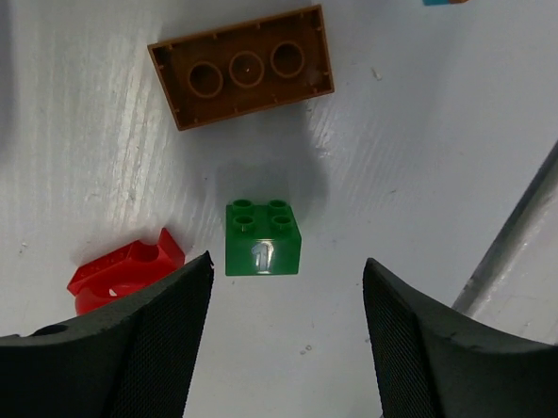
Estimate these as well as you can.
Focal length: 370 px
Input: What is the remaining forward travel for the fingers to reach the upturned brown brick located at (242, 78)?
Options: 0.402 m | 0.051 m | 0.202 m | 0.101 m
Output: 0.051 m
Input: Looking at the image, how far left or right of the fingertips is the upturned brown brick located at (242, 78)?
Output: Left: 0.017 m.
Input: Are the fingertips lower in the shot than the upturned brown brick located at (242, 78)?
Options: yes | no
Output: yes
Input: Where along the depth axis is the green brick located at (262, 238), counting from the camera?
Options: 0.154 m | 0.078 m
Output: 0.154 m
